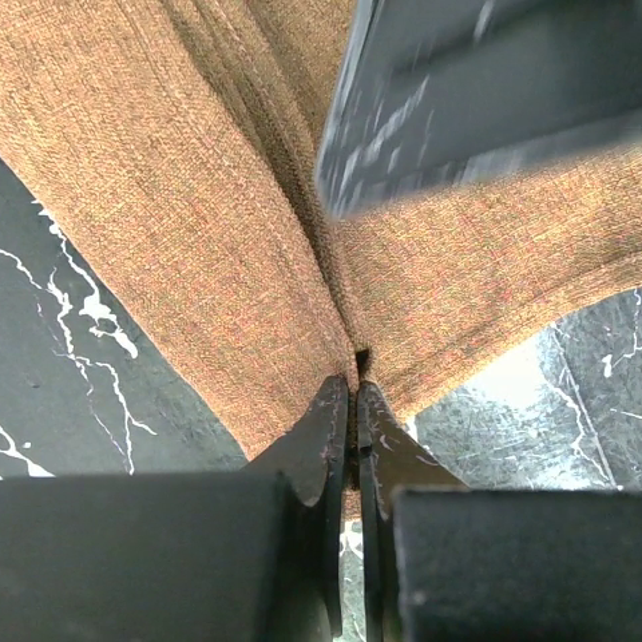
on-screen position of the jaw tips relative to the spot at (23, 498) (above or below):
Above
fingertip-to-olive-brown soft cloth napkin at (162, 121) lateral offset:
Left: 59 mm
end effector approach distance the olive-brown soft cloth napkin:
64 mm
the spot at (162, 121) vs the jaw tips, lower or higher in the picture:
Higher
